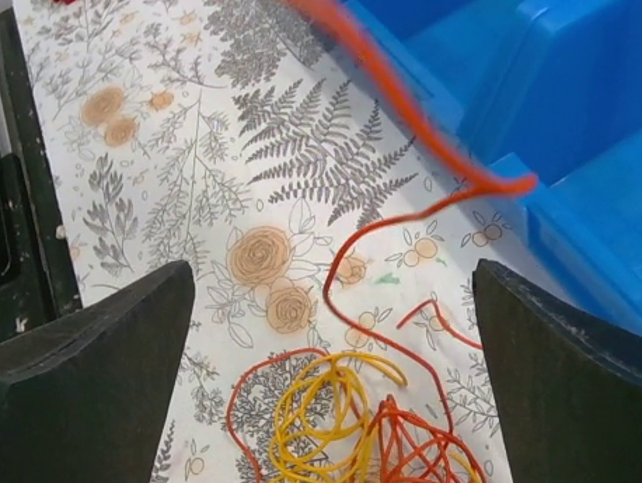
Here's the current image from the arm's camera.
[request] depth of the blue plastic three-compartment tray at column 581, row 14
[millimetres]
[reply] Approximately 210 millimetres.
[request] Should the hand be moved left or right to match up with the blue plastic three-compartment tray?
[reply] For the blue plastic three-compartment tray, it's right.
